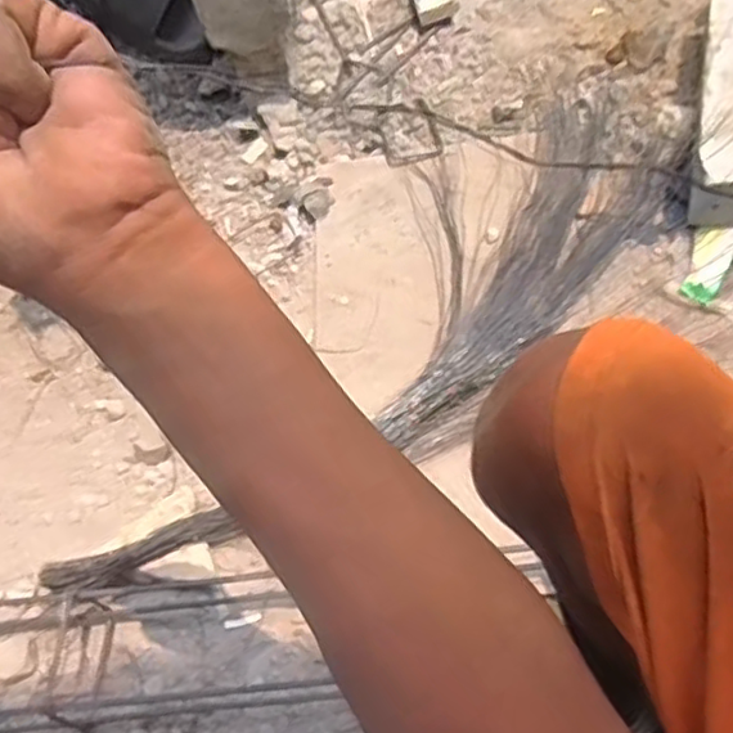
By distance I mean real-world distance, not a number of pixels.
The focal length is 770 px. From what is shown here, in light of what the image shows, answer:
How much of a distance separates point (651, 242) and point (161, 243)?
2.468 feet

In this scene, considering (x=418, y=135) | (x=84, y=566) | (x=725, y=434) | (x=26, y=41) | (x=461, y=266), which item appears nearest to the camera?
(x=26, y=41)

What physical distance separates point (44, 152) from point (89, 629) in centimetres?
63.1

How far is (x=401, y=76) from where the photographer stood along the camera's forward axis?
3.693ft

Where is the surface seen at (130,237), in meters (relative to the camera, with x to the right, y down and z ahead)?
(-0.072, -0.038, 0.260)

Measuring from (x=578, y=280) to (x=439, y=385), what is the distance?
0.209 m

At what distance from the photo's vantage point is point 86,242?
258 mm

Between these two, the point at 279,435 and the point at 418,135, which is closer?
the point at 279,435

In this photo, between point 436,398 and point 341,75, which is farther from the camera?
point 341,75

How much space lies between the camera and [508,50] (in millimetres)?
1102

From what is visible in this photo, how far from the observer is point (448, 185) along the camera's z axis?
99.2cm

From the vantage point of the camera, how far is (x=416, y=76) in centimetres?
112.1

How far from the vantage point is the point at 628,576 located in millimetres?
322

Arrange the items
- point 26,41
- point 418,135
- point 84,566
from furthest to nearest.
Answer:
point 418,135 → point 84,566 → point 26,41

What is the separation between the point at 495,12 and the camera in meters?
1.146

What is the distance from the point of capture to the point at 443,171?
39.51 inches

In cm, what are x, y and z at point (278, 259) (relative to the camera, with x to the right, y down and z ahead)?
(-10.5, -12.6, 101.5)

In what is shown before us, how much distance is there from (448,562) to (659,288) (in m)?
0.687

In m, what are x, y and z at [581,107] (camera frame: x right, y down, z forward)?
(0.273, -0.315, 1.012)

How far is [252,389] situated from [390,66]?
95.9cm

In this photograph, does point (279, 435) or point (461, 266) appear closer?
point (279, 435)

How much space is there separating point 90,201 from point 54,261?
2.2 centimetres

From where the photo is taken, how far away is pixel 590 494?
0.312m
